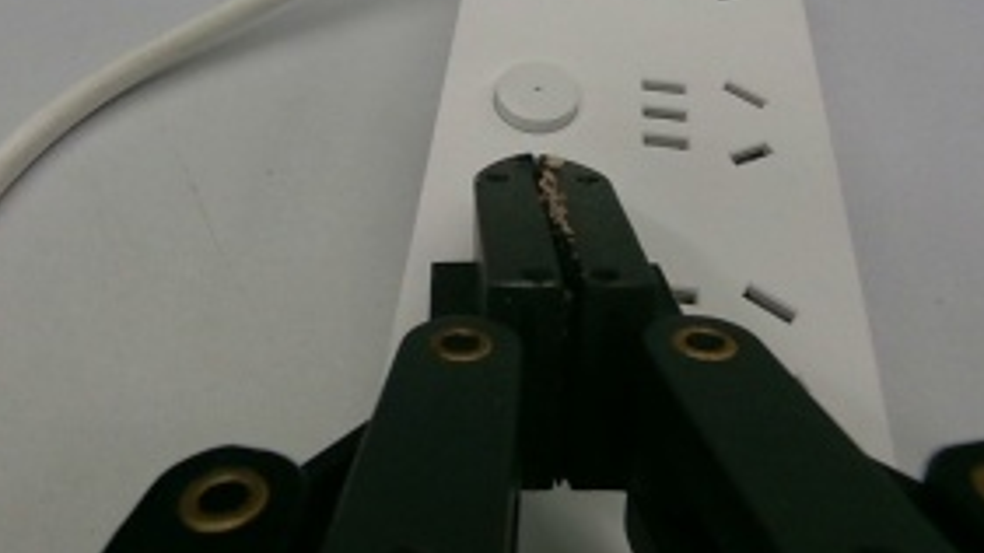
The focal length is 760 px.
Is the round button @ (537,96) wider than 3 centimeters in width? Reply YES or NO. NO.
the spot where the round button @ (537,96) is: what camera-relative move (left/right, up/down, forward/back) gets the power strip @ (632,61) there? Answer in centimeters. Roughly is fine. Left 2 centimeters, then down 1 centimeter, then back 1 centimeter.
